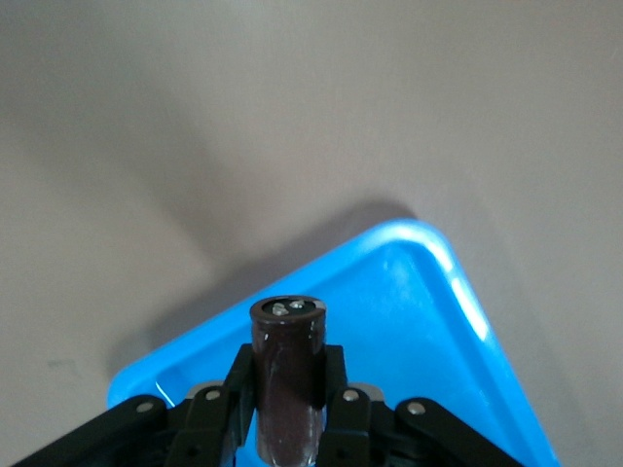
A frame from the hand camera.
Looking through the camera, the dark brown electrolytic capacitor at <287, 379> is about 137 mm away.
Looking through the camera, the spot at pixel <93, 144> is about 243 mm away.
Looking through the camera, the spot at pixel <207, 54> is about 232 mm away.
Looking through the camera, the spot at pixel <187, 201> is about 255 mm away.
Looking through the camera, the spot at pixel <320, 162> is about 251 mm away.
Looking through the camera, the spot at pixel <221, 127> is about 243 mm away.
